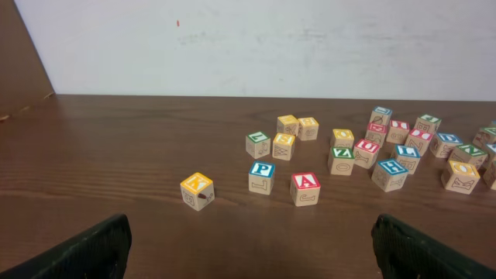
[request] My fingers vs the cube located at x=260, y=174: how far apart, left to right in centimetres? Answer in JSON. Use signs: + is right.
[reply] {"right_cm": 1.4}
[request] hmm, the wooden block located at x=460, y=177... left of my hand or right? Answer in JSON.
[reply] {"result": "right"}
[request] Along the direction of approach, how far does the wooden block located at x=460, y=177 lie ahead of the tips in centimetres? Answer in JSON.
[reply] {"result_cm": 20.4}
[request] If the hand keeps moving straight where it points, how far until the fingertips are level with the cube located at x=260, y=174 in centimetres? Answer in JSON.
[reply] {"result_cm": 20.3}
